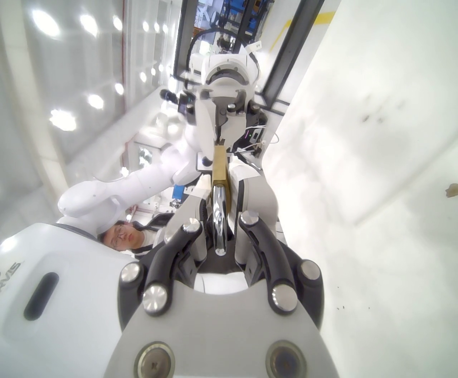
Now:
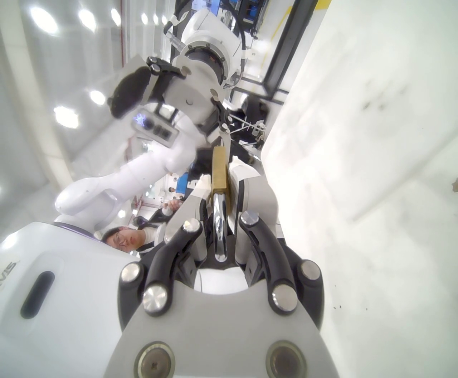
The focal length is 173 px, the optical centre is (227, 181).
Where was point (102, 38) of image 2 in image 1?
[103, 43]
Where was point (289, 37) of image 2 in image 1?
[288, 50]
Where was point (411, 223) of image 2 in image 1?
[410, 226]
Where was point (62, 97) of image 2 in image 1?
[60, 101]
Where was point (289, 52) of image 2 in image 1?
[288, 64]
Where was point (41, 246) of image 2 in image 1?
[45, 247]
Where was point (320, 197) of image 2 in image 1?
[322, 203]
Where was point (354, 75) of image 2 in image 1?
[354, 89]
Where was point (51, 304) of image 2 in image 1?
[55, 306]
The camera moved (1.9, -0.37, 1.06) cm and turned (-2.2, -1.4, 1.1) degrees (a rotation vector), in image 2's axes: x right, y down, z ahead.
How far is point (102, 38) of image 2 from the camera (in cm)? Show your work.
In image 1: (103, 43)
Lens distortion: too large to triangulate
Estimated depth ≈ 363.5 cm
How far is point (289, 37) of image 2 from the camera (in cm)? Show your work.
In image 1: (288, 50)
Lens distortion: too large to triangulate
Estimated depth ≈ 110.2 cm
